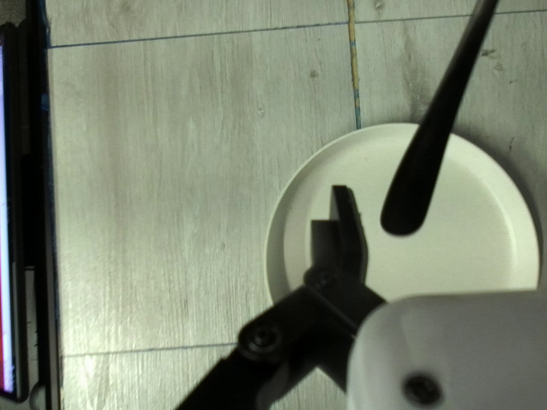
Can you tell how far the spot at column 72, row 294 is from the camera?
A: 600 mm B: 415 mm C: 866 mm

B

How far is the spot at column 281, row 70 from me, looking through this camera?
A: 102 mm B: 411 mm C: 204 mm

B

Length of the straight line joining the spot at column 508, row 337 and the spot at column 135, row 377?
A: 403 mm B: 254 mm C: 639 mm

A

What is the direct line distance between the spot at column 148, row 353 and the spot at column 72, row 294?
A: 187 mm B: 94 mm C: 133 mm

B

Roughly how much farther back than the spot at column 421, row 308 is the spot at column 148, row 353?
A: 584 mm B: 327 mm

B

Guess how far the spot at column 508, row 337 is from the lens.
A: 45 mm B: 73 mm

B

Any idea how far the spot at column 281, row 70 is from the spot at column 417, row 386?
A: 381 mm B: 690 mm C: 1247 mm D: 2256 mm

A

